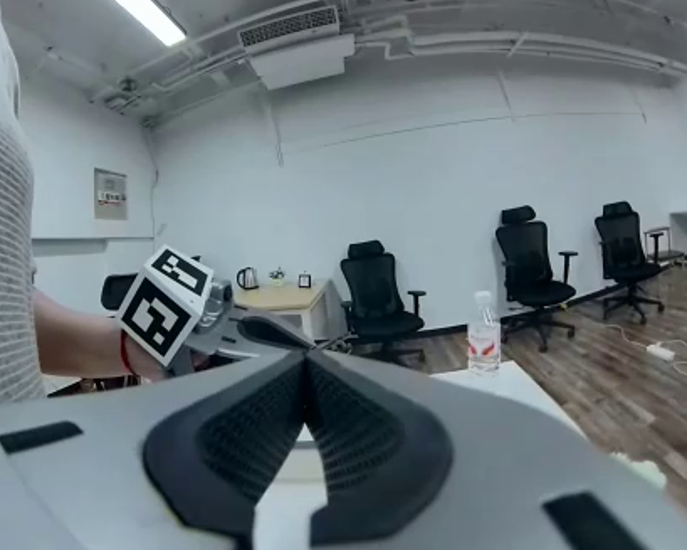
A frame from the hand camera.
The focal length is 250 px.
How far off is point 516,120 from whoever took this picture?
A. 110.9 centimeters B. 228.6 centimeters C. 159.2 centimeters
B
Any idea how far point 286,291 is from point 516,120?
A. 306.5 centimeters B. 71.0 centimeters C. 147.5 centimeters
A
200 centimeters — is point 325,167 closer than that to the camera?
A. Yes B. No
B
